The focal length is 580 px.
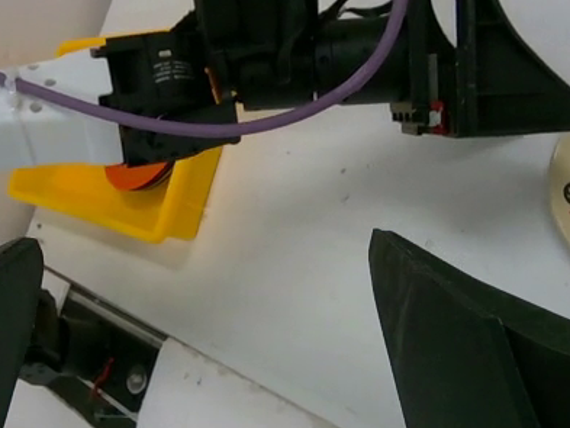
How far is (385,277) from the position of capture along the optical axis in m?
0.140

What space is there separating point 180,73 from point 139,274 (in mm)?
385

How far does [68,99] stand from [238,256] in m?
0.298

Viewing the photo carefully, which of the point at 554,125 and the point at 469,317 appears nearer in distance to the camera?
the point at 469,317

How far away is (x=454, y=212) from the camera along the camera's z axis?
17.93 inches

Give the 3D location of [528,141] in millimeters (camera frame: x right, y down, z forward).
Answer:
(177, -54, 435)

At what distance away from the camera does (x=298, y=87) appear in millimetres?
333

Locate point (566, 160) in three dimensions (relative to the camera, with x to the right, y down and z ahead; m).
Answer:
(0.193, -0.038, 0.414)

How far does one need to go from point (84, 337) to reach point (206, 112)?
39.6 centimetres

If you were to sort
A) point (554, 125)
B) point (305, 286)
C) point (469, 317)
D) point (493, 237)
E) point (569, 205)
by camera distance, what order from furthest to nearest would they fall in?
point (305, 286) > point (493, 237) > point (569, 205) > point (554, 125) > point (469, 317)

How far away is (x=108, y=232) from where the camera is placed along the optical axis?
28.20 inches

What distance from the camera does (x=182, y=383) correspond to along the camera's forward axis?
0.575m

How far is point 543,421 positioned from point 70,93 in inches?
11.89

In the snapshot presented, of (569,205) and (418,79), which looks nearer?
(418,79)

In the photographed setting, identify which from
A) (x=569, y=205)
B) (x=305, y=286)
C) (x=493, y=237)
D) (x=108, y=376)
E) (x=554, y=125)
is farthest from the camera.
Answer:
(x=108, y=376)

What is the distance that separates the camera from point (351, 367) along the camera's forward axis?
0.474 m

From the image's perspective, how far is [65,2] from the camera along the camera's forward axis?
2.811ft

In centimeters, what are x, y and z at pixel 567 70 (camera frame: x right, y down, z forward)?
(20.5, -10.5, 43.1)

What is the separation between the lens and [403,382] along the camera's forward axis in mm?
130

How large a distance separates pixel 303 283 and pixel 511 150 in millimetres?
203

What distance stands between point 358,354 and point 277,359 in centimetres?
8.0

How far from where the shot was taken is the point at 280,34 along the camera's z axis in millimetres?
303

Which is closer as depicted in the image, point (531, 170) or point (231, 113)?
point (231, 113)
